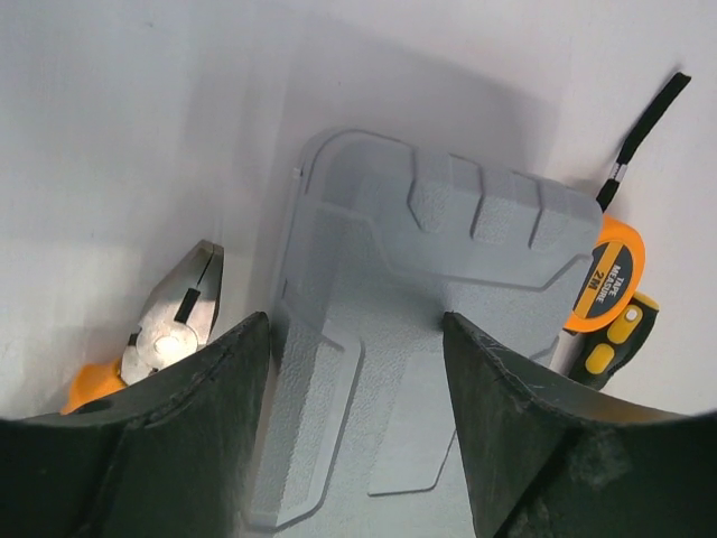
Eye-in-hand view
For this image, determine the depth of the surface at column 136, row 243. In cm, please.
15.4 cm
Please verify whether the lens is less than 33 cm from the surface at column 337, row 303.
Yes
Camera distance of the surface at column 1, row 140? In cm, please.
13.1 cm
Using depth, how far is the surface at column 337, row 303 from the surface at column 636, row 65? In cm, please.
18.6 cm
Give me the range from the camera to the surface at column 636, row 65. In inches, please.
8.0 in
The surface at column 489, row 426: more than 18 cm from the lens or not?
No
